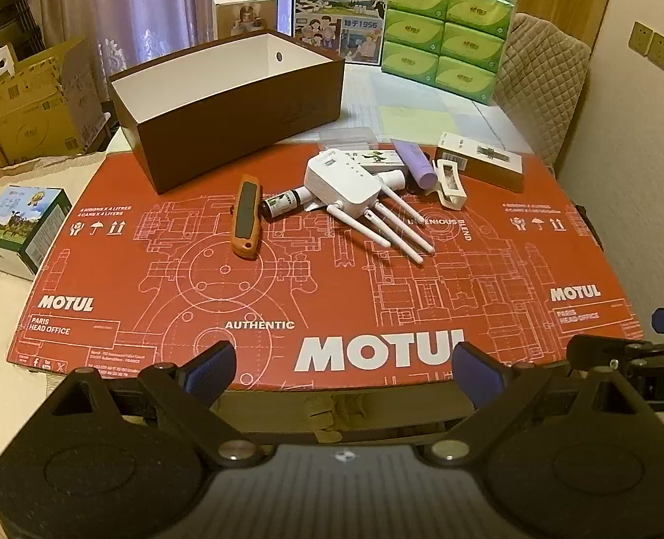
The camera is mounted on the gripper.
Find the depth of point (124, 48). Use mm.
1367
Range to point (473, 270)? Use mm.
405
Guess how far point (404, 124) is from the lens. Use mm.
611
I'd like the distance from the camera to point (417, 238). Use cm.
41.3
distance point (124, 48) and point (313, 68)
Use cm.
158.2
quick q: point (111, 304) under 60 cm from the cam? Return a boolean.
true
